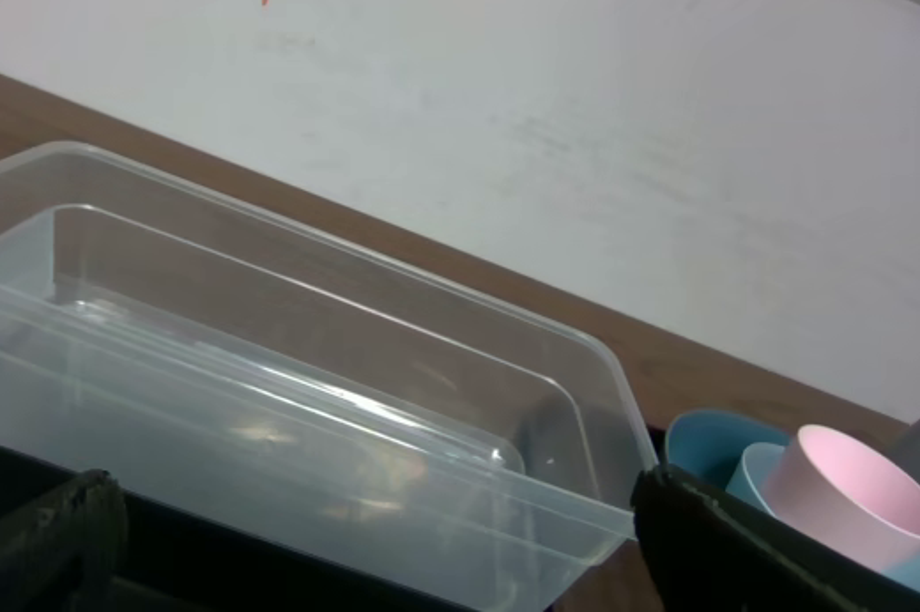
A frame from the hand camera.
**lateral delta fingertips to the cup at (x=837, y=490)
Give it in mm. Answer in a sentence.**
I'd say 244 mm to the right.

**So how far away from us is the cup at (x=837, y=490) in this picture in mm? Tell me briefly.**
Roughly 299 mm.

